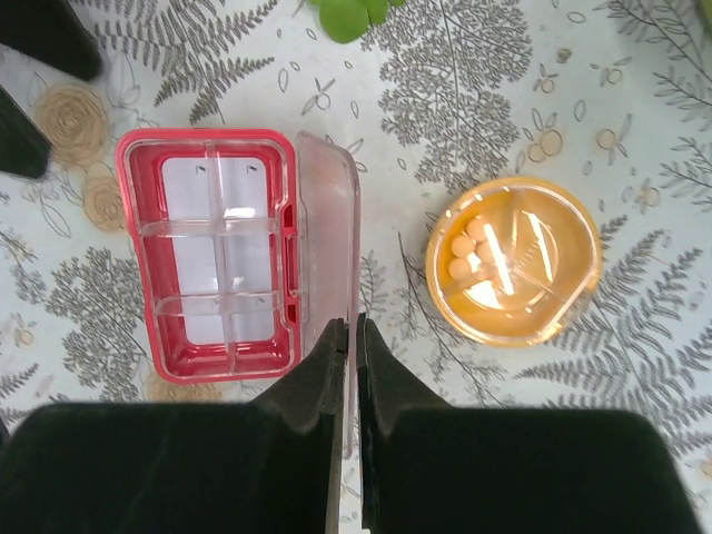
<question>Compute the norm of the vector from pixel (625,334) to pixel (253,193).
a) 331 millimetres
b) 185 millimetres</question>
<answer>b</answer>
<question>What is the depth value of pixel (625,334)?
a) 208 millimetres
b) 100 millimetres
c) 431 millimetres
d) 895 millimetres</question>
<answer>a</answer>
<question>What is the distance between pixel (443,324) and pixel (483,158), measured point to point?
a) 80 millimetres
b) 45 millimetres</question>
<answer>a</answer>
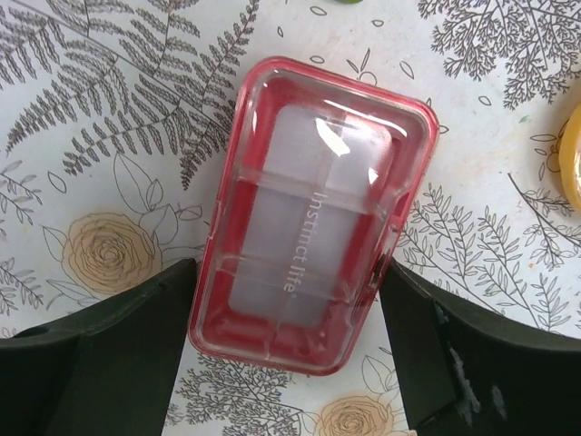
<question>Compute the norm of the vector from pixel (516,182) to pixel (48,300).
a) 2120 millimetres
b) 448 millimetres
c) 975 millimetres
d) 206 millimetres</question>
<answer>d</answer>
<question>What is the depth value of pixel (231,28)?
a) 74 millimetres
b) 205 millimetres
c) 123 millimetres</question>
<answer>c</answer>
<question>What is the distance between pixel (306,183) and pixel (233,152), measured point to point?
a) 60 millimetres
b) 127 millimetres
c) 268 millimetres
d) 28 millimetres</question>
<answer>d</answer>
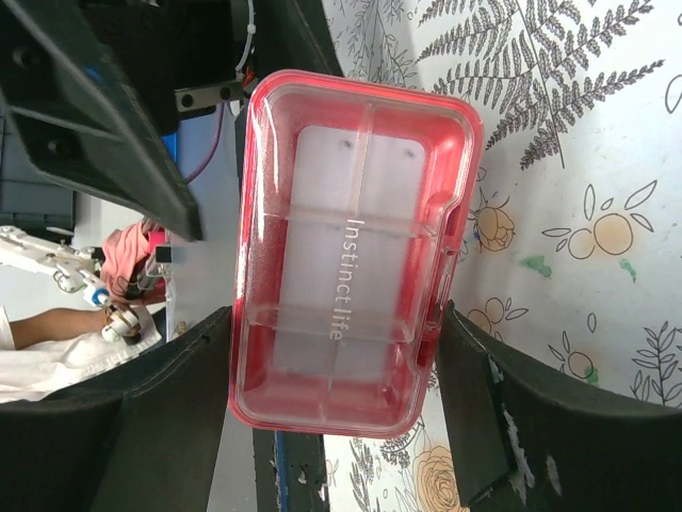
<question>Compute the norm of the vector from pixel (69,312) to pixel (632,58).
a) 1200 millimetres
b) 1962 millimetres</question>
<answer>a</answer>
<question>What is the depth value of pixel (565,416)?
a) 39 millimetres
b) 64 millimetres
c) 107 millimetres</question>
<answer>b</answer>
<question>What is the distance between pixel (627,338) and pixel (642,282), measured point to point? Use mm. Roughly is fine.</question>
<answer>17 millimetres.</answer>
